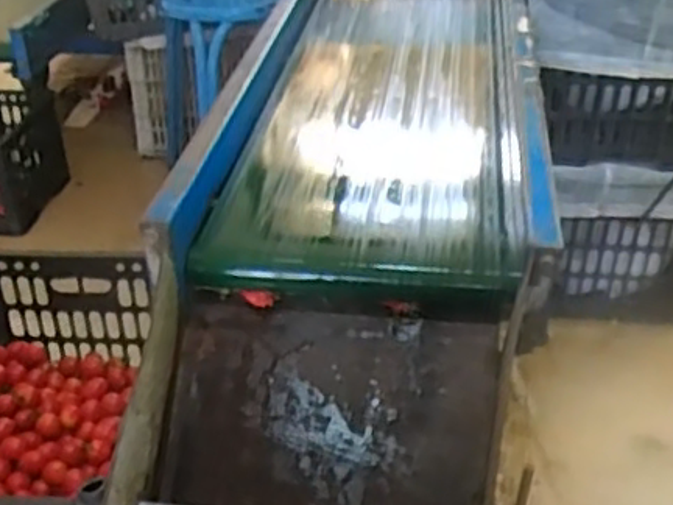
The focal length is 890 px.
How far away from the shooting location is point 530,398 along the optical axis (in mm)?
1379

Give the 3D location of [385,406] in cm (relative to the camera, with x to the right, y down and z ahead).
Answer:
(4.3, 13.5, 77.8)

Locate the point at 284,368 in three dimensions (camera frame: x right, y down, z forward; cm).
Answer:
(-4.8, 10.7, 80.8)

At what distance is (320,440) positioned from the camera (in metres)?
0.758

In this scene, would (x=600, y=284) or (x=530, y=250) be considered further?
(x=600, y=284)

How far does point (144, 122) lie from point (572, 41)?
1.133 metres

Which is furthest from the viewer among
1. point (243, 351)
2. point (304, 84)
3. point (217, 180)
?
point (304, 84)

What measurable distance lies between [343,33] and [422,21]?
5.58 inches

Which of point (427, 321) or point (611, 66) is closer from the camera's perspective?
point (427, 321)

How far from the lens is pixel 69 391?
1.221 metres

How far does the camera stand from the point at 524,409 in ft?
4.455

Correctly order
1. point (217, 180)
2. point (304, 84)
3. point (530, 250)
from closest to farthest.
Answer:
point (530, 250) < point (217, 180) < point (304, 84)

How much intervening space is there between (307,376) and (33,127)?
1.359 meters

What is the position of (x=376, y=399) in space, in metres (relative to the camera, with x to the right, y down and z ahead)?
(0.035, 0.131, 0.782)

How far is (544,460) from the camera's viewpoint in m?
1.267

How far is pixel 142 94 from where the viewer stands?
6.832 feet

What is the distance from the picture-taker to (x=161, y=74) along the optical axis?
206.2 cm

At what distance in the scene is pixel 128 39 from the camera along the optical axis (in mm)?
2021

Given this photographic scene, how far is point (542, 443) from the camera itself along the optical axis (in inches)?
51.32

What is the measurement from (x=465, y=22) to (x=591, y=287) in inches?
19.00

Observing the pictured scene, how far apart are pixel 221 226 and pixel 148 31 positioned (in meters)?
1.275

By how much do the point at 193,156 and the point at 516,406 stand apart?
69.9cm

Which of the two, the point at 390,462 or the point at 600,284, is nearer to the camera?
the point at 390,462
